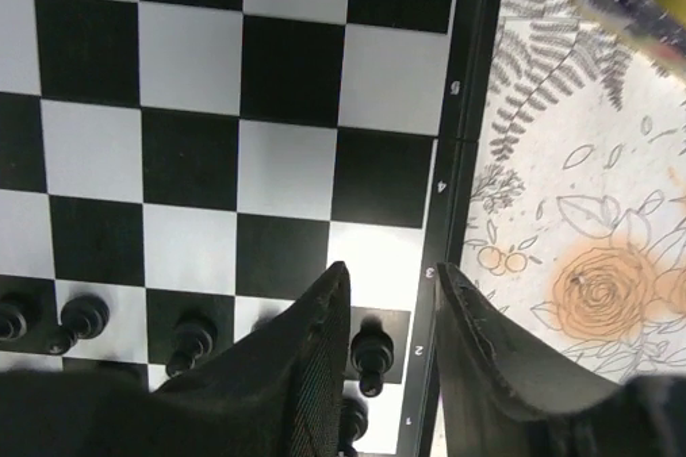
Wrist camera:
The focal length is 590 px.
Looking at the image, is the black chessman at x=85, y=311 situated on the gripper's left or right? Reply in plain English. Horizontally, the black chessman at x=85, y=311 is offset from the gripper to the left.
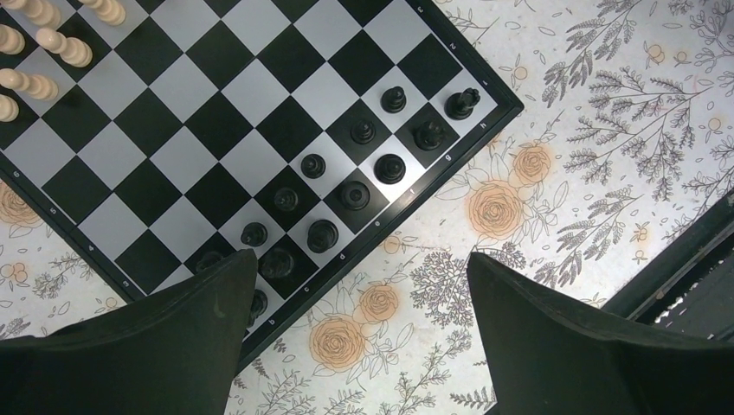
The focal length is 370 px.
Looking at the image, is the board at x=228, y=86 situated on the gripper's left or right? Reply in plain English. Horizontally, the board at x=228, y=86 is offset from the gripper to the left.
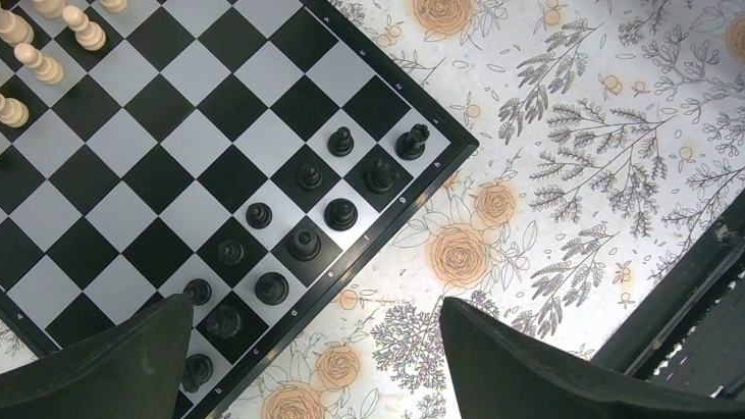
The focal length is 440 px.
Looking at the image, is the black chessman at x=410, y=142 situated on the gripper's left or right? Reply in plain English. Horizontally, the black chessman at x=410, y=142 is offset from the gripper to the right.
